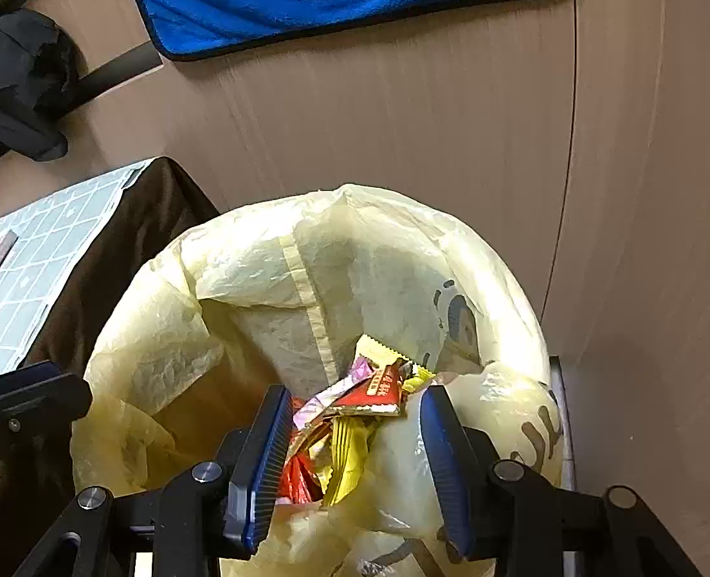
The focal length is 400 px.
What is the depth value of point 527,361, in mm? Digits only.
135
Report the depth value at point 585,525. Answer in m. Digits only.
0.061
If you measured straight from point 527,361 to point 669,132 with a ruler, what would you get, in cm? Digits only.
23.2
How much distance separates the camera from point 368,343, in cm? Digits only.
26.5
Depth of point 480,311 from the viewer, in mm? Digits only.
162
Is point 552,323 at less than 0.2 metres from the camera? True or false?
False.
